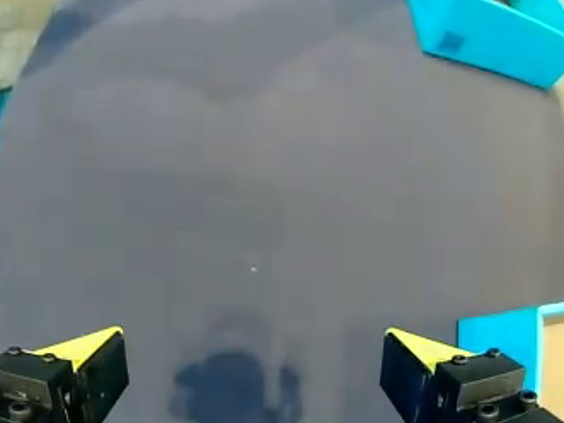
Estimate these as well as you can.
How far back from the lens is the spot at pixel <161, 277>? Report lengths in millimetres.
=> 366
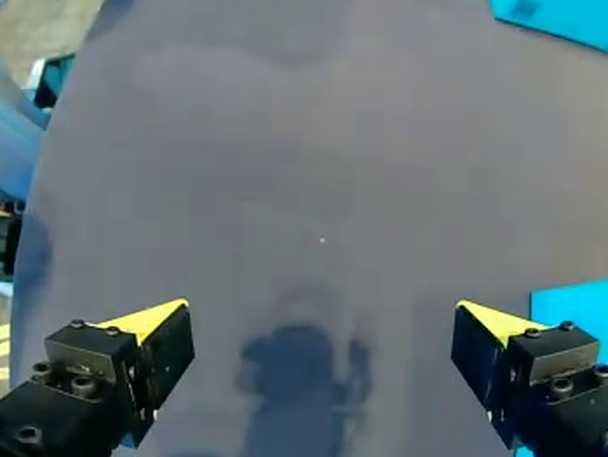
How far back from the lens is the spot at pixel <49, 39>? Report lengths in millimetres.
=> 1364
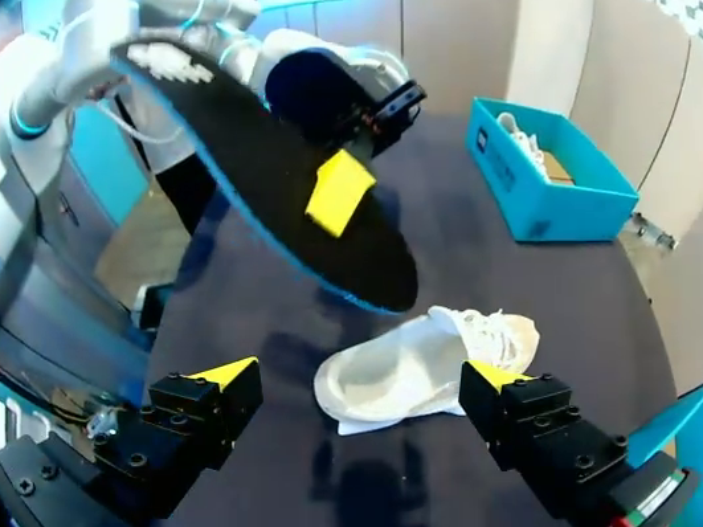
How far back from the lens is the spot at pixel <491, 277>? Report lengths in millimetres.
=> 415
